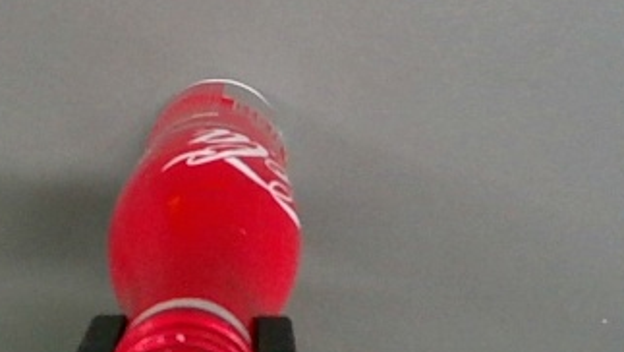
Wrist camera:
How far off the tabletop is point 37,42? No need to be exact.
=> ~0.00 metres.
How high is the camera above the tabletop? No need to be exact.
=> ~0.29 metres.
